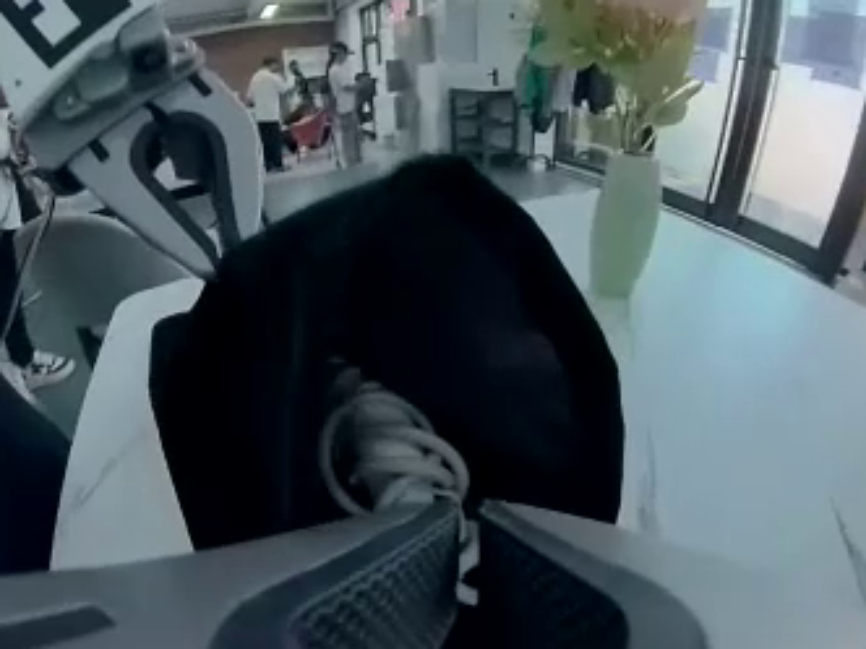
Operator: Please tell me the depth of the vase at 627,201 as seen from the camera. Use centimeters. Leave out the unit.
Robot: 30.2
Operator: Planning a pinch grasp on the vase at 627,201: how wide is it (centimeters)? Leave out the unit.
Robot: 5.2
